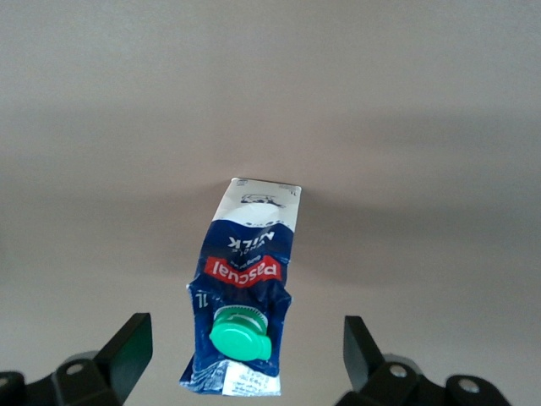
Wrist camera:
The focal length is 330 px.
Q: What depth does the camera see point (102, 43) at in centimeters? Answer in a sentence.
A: It's 30.6 centimetres away.
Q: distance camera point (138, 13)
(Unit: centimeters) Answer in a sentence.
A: That's 29.3 centimetres.
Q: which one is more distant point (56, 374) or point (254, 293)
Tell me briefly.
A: Point (254, 293), I'd say.
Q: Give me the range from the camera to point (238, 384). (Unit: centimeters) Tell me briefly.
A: Approximately 19.4 centimetres.
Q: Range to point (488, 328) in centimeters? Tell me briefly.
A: Roughly 39.6 centimetres.
